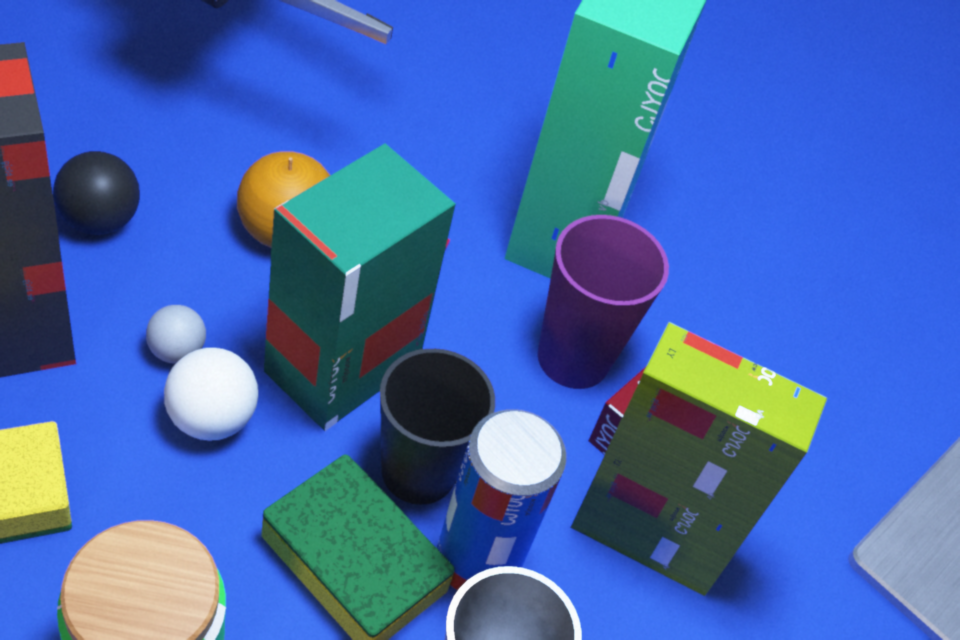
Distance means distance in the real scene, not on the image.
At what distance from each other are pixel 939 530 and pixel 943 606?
0.055 metres

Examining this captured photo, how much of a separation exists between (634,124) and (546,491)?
0.824 ft

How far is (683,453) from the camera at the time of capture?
0.711m

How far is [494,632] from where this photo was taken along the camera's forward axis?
71.3 cm

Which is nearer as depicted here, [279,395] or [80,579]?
[80,579]

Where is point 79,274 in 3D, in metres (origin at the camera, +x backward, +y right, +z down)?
(-0.868, -0.269, -0.031)

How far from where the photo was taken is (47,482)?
29.13 inches

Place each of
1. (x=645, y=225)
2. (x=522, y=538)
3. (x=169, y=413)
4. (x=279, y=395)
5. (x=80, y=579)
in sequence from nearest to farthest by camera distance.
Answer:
(x=80, y=579) → (x=522, y=538) → (x=169, y=413) → (x=279, y=395) → (x=645, y=225)

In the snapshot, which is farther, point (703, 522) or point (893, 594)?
point (893, 594)

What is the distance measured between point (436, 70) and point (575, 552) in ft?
1.421

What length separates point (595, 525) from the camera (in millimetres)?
800

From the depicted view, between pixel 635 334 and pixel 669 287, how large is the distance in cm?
5.5

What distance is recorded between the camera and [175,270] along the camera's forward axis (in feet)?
2.899

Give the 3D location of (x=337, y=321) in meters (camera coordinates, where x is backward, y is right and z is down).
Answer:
(-0.735, -0.081, 0.001)

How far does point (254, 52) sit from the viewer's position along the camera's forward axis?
1024mm

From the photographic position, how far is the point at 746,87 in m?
1.099

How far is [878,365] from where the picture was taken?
3.079ft

